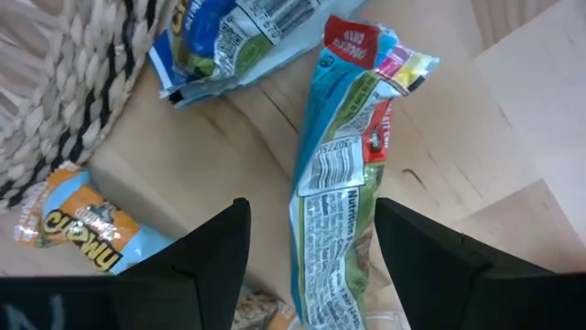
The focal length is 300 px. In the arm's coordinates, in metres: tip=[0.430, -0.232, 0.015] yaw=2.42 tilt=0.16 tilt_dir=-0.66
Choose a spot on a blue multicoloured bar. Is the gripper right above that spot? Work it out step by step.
Blue multicoloured bar: pixel (352, 174)
Where the gripper would land: (320, 213)
Error right in the image ~ 0.010 m
Error up in the image ~ 0.018 m
Image right, in the arm's axes = (cos(yaw), sin(yaw)) = (cos(2.42), sin(2.42)) = (-0.751, 0.661)
Image up, in the arm's axes = (-sin(yaw), cos(yaw)) = (-0.661, -0.751)
Move = error right * image right + error up * image up = 0.010 * (-0.751, 0.661) + 0.018 * (-0.661, -0.751) = (-0.019, -0.007) m
Goal = tip + move = (0.430, -0.232) + (-0.019, -0.007) = (0.411, -0.239) m
Distance to move = sqrt((-0.019)**2 + (-0.007)**2) = 0.02025 m
Lined up (within 0.02 m)? 0.02025 >= 0.02, so no
